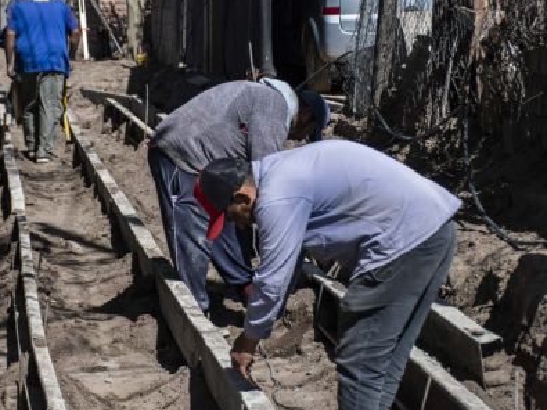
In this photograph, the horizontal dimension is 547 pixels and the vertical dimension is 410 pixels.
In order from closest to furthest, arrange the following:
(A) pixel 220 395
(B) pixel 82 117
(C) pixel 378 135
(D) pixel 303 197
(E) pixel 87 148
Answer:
(D) pixel 303 197
(A) pixel 220 395
(C) pixel 378 135
(E) pixel 87 148
(B) pixel 82 117

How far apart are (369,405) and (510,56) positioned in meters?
4.31

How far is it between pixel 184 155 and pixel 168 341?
3.56 feet

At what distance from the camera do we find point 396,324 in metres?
4.77

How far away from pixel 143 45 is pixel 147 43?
314mm

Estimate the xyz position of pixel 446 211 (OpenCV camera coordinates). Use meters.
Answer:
(0.63, 0.02, 4.69)

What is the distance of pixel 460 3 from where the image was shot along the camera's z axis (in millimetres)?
9571

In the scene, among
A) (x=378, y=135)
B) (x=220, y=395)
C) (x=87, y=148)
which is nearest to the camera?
(x=220, y=395)

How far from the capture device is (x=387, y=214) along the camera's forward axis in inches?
182

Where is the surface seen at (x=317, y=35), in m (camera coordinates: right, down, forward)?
(0.45, -1.75, 13.29)

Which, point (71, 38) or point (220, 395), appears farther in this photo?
point (71, 38)

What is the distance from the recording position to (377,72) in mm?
10907

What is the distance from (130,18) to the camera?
22.7 m

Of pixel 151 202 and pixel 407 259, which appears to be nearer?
pixel 407 259

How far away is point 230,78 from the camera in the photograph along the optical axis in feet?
52.7

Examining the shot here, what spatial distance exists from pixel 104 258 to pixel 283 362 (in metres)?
2.83

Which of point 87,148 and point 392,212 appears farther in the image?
point 87,148

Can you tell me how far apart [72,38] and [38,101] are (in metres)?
0.79

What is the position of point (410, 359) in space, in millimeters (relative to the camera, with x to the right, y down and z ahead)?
(621, 702, 5838)

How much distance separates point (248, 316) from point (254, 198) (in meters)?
0.44

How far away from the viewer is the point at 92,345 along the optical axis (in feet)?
22.9

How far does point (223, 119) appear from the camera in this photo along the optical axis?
6.54 m

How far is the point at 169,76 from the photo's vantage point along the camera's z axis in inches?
761
